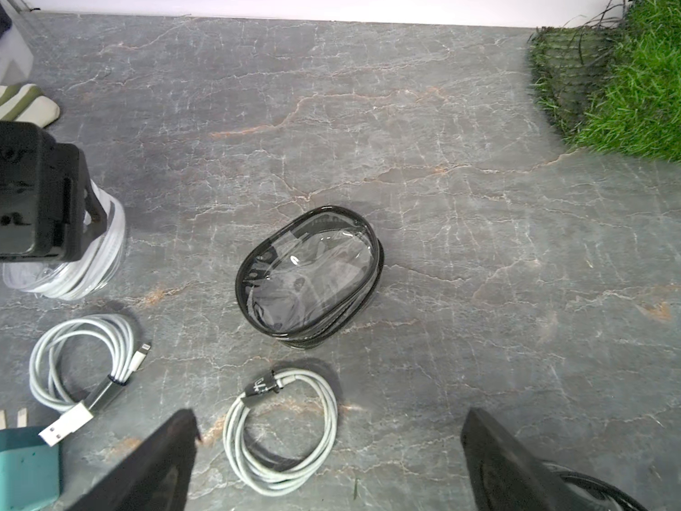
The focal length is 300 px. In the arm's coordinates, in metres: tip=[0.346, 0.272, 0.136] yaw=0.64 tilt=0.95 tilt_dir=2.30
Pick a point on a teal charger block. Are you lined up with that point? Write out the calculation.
Teal charger block: at (7, 477)
Spot straight below the gripper: (349, 428)
Error right in the image ≈ -0.198 m
Error up in the image ≈ -0.026 m
Image right, in the arm's axes = (cos(yaw), sin(yaw)) = (cos(0.64), sin(0.64)) = (0.802, 0.597)
Image up, in the arm's axes = (-sin(yaw), cos(yaw)) = (-0.597, 0.802)
Move = error right × image right + error up × image up = -0.198 × (0.802, 0.597) + (-0.026) × (-0.597, 0.802) = (-0.143, -0.139) m
Goal = tip + move = (0.346, 0.272) + (-0.143, -0.139) = (0.203, 0.133) m
Distance to move = √((-0.143)² + (-0.139)²) = 0.199 m
Lined up (within 0.02 m)? 0.199 ≥ 0.02, so no
